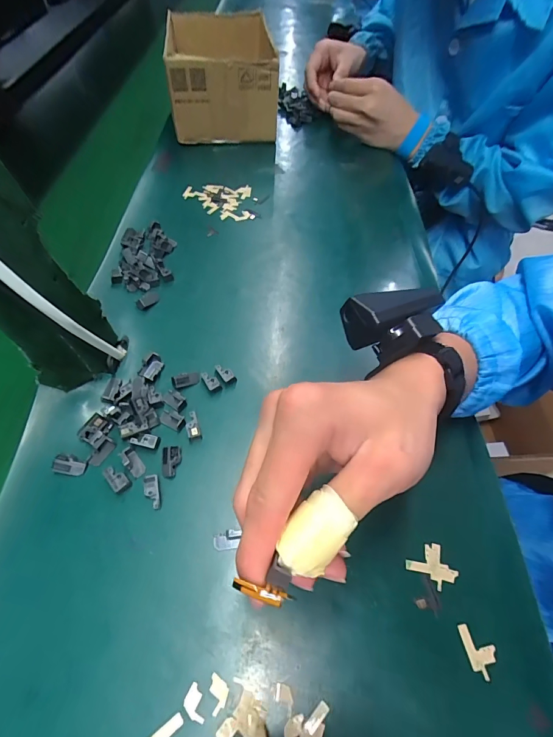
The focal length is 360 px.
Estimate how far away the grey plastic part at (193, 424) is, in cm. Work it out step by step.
Edges: (189, 412), (196, 439)
Actual size ≈ 2.2 cm
Size in pixels = √((196 − 189)² + (439 − 412)²) = 28 px
Distance = focal length × actual size / size in pixels = 360 × 2.2 / 28 = 28.3 cm
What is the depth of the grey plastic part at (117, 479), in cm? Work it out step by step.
Edges: (108, 467), (125, 491)
Actual size ≈ 2.2 cm
Size in pixels = √((125 − 108)² + (491 − 467)²) = 29 px
Distance = focal length × actual size / size in pixels = 360 × 2.2 / 29 = 27.3 cm
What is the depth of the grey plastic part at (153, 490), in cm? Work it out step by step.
Edges: (151, 474), (154, 509)
Actual size ≈ 2.5 cm
Size in pixels = √((154 − 151)² + (509 − 474)²) = 35 px
Distance = focal length × actual size / size in pixels = 360 × 2.5 / 35 = 25.7 cm
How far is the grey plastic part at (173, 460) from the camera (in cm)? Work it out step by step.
Edges: (172, 446), (171, 479)
Actual size ≈ 2.5 cm
Size in pixels = √((172 − 171)² + (479 − 446)²) = 33 px
Distance = focal length × actual size / size in pixels = 360 × 2.5 / 33 = 27.3 cm
